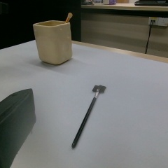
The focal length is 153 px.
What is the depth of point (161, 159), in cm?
18.8
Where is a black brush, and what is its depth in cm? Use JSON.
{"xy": [87, 115], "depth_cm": 25.4}
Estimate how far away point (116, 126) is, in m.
0.237
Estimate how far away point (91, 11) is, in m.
1.326
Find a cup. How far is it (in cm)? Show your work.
Position in the image: (52, 42)
Edge pixels: (35, 44), (70, 41)
Span in pixels = sqrt((70 - 35)^2 + (44 - 41)^2) = 35 px
True span: about 9.8 cm
Distance from the camera = focal length * true span / span in pixels = 153 * 9.8 / 35 = 42.8 cm
